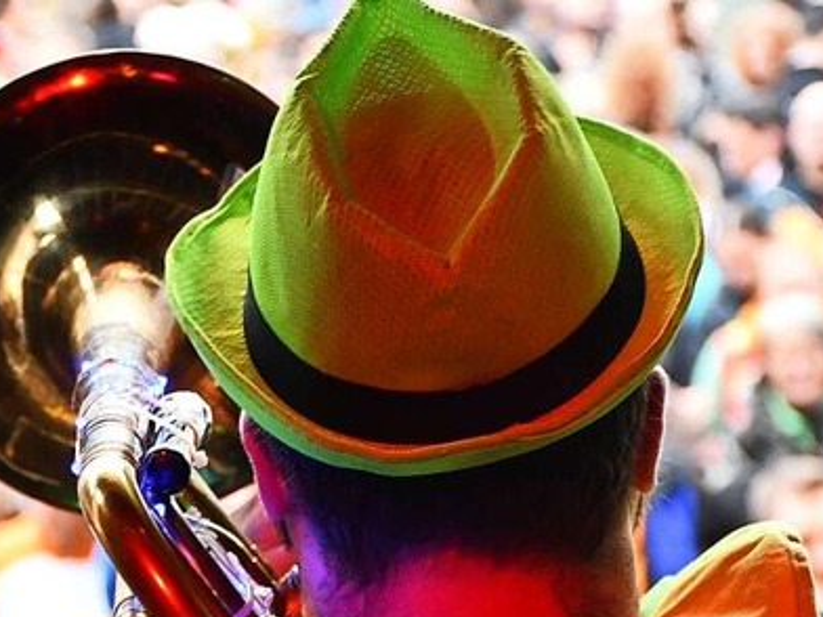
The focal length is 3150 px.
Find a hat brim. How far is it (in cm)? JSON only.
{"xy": [632, 364], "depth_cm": 157.8}
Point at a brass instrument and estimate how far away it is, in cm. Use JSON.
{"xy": [110, 359], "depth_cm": 186.9}
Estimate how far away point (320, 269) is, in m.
1.584
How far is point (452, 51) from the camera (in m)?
1.598
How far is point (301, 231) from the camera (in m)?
1.588
